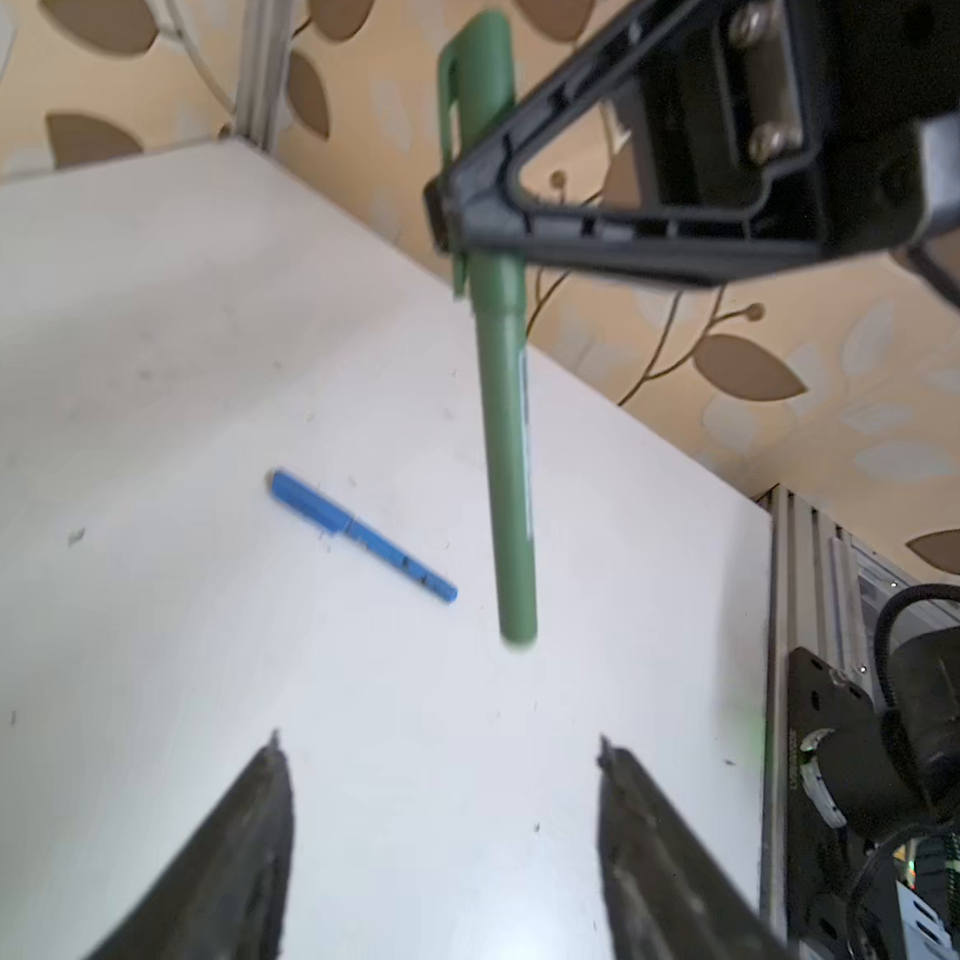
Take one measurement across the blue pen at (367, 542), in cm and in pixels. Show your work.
True size ≈ 13.9 cm
Opposite edges: (269, 478), (456, 600)
Apparent size = √((456 − 269)² + (600 − 478)²) = 223 px
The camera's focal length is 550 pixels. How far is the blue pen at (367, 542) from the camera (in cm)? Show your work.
Depth = focal length × true size ÷ apparent size = 550 × 13.9 ÷ 223 = 34.3 cm
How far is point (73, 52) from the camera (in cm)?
46.2
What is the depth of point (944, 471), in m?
0.54
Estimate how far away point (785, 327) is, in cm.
53.6
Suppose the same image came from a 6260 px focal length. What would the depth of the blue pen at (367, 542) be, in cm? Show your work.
Depth = focal length × true size ÷ apparent size = 6260 × 13.9 ÷ 223 = 390.2 cm
